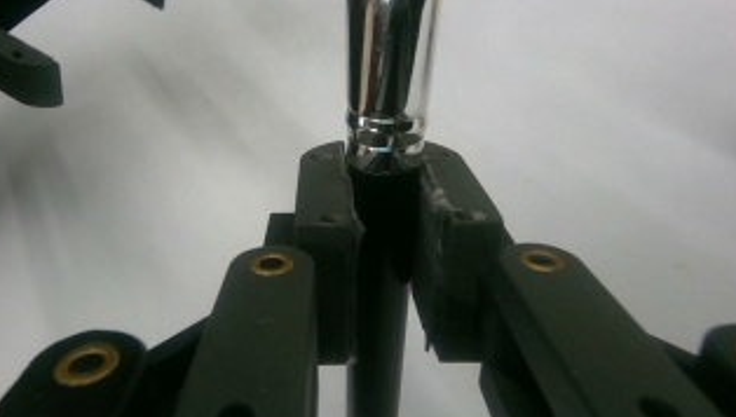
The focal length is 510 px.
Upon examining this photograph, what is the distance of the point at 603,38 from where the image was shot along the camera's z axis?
21.2 centimetres

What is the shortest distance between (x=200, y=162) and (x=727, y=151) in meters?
0.219

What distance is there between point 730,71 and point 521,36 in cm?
7.8

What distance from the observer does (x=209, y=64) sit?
298mm

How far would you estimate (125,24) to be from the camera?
36.2cm

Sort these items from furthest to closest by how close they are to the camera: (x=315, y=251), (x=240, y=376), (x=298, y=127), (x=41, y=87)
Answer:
(x=298, y=127) > (x=41, y=87) > (x=315, y=251) > (x=240, y=376)

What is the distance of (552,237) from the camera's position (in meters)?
0.176

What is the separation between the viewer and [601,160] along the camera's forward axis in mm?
184

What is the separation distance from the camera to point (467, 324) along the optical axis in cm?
8.3

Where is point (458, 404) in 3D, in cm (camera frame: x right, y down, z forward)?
(2.7, 6.0, 15.8)

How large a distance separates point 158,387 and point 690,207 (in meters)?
0.166

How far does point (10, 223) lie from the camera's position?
286 mm

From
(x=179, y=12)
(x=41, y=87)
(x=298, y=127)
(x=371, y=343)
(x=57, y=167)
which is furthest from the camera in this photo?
(x=179, y=12)

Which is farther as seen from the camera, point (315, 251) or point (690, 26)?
point (690, 26)

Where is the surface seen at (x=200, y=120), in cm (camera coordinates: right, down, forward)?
(-9.2, -4.8, 27.4)

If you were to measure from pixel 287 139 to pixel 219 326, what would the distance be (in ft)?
0.625

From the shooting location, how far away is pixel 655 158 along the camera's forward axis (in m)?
0.178

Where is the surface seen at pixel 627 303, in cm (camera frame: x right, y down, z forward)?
(7.7, 2.8, 15.7)

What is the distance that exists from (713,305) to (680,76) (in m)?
0.088

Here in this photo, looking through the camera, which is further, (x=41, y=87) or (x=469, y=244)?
(x=41, y=87)

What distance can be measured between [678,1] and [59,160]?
332 millimetres

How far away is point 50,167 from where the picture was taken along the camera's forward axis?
0.986 ft

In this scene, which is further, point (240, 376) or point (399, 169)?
point (399, 169)
